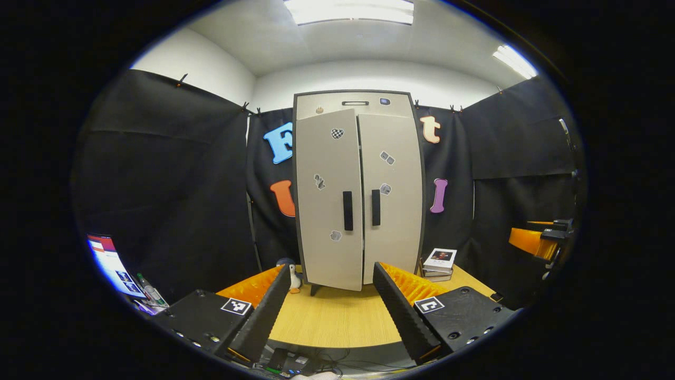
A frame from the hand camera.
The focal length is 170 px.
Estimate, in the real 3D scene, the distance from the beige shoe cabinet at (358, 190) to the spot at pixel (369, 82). Around 1666 mm.
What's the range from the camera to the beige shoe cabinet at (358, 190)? Around 499 mm.
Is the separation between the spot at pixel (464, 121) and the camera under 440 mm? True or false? False.
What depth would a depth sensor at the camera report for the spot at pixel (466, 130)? Around 1000 mm.
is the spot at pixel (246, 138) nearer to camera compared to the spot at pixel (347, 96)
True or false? False.
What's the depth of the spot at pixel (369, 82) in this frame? Around 1451 mm.
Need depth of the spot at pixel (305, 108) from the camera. Around 613 mm.
